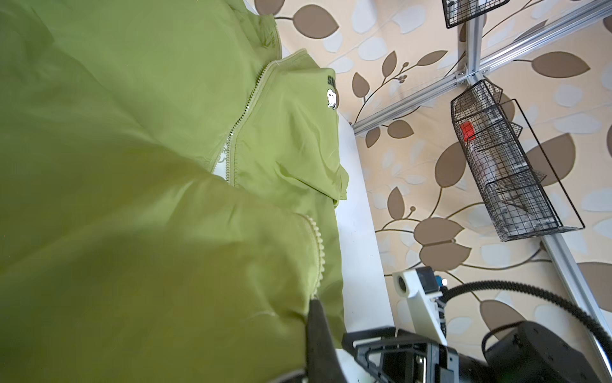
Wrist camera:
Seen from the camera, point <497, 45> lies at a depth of 633 mm.
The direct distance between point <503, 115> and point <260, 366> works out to 705 mm.
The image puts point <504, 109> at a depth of 631 mm.
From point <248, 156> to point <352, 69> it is 508 mm.
